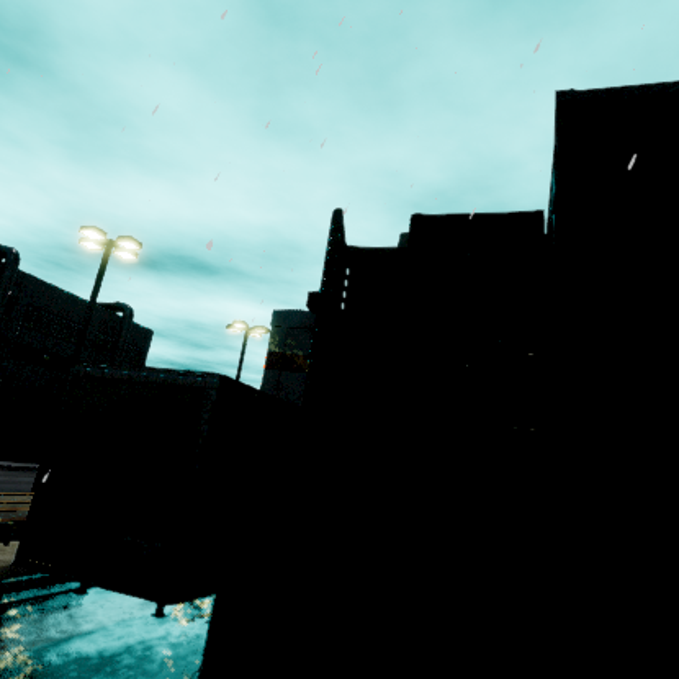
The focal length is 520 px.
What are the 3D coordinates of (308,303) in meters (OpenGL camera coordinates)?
(-0.26, 0.34, -4.42)

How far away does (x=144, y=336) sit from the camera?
58.2 m

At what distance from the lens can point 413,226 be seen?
10.4 metres

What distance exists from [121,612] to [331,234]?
29.8 feet

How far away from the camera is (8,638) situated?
27.4 feet

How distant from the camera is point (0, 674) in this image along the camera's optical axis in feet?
23.4

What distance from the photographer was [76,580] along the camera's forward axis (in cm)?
713

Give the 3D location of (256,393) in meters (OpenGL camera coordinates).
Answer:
(-1.31, -0.79, -8.37)

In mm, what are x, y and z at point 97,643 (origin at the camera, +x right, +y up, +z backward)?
(-3775, -4670, -8632)

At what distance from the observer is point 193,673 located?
8.04 m

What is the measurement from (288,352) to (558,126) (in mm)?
23163

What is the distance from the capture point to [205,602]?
38.7 feet

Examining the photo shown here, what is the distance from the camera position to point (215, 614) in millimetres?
5767

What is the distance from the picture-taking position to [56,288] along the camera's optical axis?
1844 inches

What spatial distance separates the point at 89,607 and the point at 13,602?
127 centimetres
